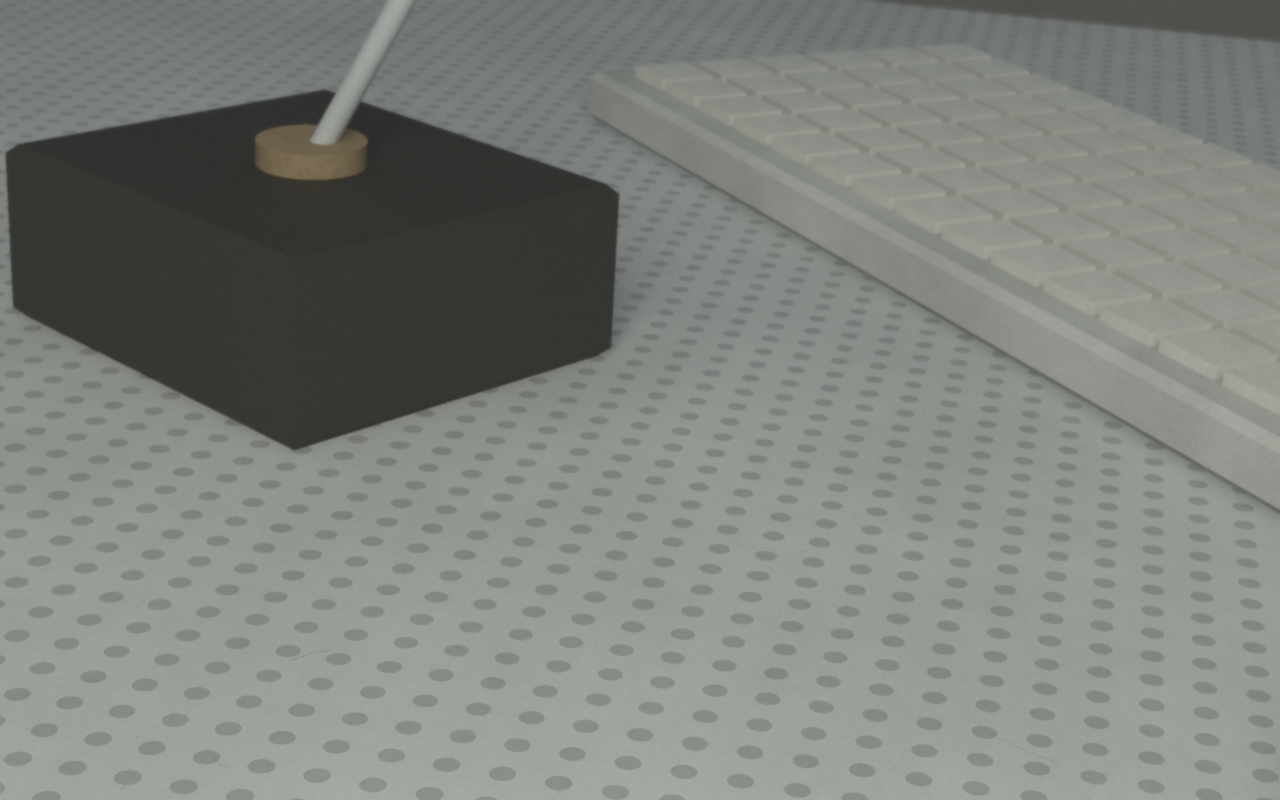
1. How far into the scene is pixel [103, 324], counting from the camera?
45.1 centimetres.
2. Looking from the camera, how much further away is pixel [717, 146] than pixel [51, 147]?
12.2 centimetres.
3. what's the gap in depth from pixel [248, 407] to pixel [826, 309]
8.5 centimetres.
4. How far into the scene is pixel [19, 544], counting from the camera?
37.6 centimetres.
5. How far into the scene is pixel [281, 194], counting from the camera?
43.9 centimetres.
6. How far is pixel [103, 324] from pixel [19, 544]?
8.4 centimetres.
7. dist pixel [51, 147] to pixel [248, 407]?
8.0 centimetres.
